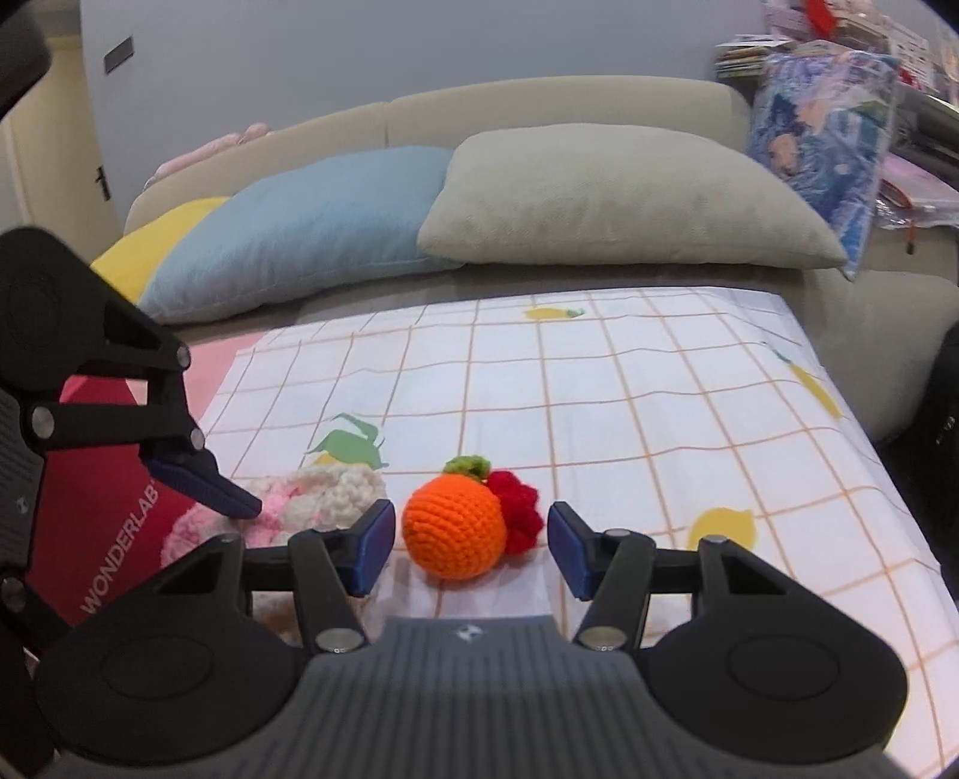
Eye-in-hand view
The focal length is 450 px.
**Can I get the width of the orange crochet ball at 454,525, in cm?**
3.8

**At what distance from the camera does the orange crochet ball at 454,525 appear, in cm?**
15.2

